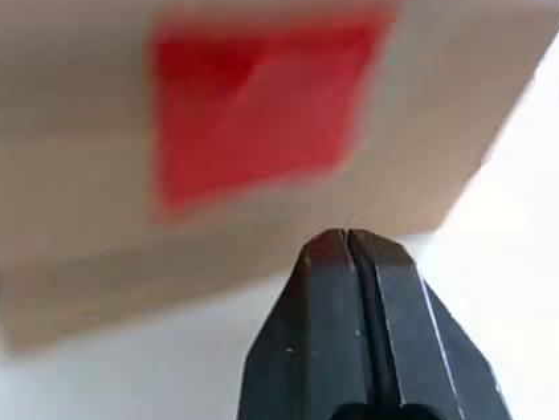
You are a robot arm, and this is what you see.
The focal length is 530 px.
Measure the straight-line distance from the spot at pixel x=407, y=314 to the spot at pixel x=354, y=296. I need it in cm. 0.7
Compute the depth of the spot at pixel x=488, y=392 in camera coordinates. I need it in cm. 5.9
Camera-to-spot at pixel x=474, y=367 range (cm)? 6.2
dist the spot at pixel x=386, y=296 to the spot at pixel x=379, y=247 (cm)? 1.4
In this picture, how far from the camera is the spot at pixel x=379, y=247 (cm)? 8.1
